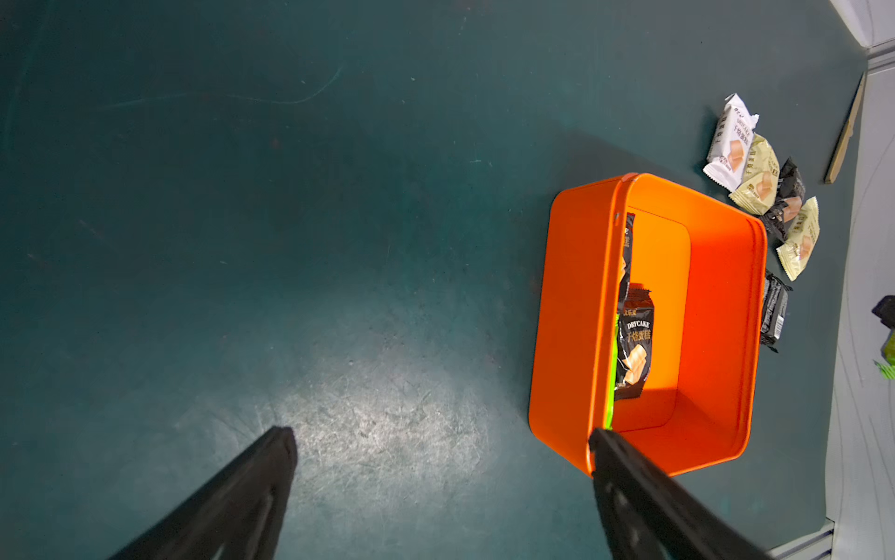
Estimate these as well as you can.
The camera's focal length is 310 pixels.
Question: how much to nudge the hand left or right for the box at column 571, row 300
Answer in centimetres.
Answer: Right 8.3cm.

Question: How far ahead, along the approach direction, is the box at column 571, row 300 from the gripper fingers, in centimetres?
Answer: About 11.2cm.

